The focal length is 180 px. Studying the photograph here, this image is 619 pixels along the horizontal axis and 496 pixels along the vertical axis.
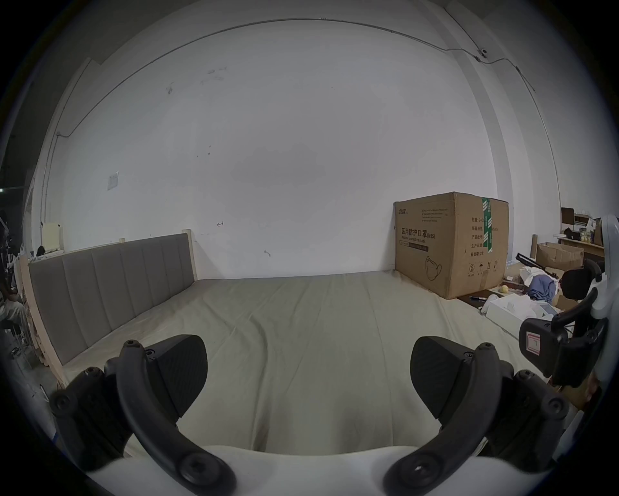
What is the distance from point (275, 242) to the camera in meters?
1.24

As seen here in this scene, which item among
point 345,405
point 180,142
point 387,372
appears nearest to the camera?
point 345,405

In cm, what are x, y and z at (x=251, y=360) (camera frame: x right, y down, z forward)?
(-16.0, 30.6, 42.6)

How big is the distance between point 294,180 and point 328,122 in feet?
1.69

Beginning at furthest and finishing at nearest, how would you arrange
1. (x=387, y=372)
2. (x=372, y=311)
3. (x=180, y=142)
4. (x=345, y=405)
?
(x=180, y=142)
(x=372, y=311)
(x=387, y=372)
(x=345, y=405)

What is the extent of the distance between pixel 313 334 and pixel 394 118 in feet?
5.19

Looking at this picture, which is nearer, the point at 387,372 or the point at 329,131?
the point at 387,372

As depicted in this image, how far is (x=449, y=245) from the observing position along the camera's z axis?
68.5 centimetres

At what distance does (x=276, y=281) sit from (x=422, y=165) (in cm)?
141.2

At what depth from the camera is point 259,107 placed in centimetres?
108.6

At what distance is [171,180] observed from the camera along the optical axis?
113.3 cm

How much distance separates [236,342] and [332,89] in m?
1.71

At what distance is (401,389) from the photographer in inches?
11.45

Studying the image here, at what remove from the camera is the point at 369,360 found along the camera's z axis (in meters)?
0.41

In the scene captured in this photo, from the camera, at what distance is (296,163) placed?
45.96 inches

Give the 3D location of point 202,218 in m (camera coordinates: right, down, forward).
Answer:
(-0.786, -0.224, 1.192)

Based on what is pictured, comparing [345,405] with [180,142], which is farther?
[180,142]

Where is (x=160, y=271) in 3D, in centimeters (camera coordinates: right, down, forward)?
(-84.8, 12.6, 81.1)

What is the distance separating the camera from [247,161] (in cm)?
115.1

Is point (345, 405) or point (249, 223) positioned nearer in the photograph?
point (345, 405)

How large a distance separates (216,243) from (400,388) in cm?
132.3

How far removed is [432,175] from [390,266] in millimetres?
832

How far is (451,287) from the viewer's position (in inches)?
26.76
